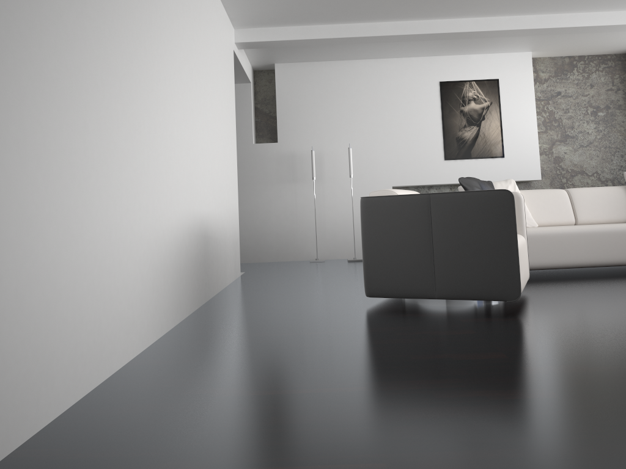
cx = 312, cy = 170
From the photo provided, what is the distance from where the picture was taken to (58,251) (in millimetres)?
1648

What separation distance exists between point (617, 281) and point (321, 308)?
7.18 feet

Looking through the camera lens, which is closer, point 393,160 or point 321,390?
point 321,390

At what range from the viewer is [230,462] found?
1249mm

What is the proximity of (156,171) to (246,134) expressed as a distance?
13.6 ft

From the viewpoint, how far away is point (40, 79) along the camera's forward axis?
1.58 meters

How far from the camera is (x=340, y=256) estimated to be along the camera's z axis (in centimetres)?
664

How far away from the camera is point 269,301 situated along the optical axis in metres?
3.59

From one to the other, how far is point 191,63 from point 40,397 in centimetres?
244

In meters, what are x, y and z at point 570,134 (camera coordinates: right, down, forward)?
(3.36, -0.46, 7.01)

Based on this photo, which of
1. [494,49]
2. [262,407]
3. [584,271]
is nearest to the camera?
[262,407]

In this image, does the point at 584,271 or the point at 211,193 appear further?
the point at 584,271

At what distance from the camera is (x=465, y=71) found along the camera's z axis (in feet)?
22.4

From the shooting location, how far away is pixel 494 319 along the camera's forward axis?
8.91 ft

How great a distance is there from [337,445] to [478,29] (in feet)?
16.3

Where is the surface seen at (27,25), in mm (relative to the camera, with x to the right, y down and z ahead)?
(-808, -409, 1522)

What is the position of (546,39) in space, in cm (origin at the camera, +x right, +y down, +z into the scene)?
(275, -154, 633)

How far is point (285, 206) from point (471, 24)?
9.87 ft

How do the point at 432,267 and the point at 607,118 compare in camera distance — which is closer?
the point at 432,267

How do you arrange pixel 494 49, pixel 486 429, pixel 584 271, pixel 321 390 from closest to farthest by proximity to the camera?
pixel 486 429
pixel 321 390
pixel 584 271
pixel 494 49

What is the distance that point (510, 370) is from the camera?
1858 mm

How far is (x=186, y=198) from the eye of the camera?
10.6 feet

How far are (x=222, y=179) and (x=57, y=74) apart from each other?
2.82m
